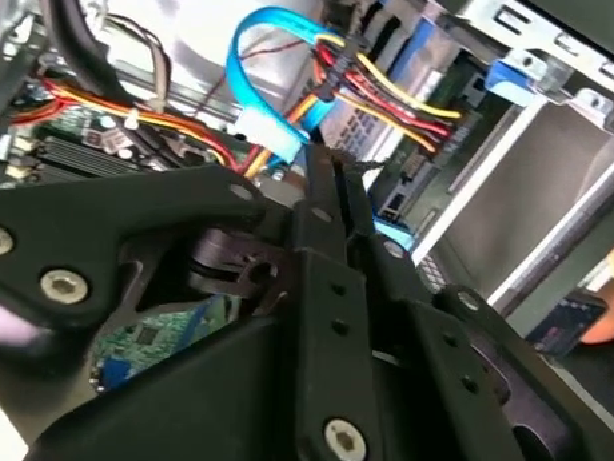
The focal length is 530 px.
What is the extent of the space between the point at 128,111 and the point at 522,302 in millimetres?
191

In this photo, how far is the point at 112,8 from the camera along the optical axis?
293mm

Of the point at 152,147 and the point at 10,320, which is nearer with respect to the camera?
the point at 10,320

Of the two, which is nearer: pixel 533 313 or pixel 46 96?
pixel 533 313

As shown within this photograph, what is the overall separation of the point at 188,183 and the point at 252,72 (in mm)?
242

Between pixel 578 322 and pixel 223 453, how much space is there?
0.544 meters

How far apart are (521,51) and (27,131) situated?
264 millimetres

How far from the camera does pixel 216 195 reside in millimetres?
106

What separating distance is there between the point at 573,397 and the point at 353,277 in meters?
0.048

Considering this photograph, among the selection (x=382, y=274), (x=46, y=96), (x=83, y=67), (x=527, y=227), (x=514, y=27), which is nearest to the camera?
(x=382, y=274)

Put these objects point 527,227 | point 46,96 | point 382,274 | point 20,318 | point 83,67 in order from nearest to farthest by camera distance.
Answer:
point 20,318
point 382,274
point 83,67
point 527,227
point 46,96

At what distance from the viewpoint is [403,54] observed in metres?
0.220

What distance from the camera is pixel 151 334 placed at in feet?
1.410

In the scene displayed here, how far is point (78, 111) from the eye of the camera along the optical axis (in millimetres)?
308

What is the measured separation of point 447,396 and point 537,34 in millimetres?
131

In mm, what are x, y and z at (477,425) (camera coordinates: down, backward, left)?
(28, -76, -24)

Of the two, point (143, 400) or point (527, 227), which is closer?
point (143, 400)

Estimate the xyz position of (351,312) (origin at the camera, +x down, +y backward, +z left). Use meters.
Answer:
(0.013, -0.089, -0.007)

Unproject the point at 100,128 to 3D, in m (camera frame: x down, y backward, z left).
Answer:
(-0.061, -0.310, 0.124)

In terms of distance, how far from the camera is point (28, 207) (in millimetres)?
77

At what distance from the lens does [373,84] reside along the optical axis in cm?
18.2

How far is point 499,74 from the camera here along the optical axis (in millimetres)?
183

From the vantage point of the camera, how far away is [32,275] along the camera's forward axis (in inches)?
2.65
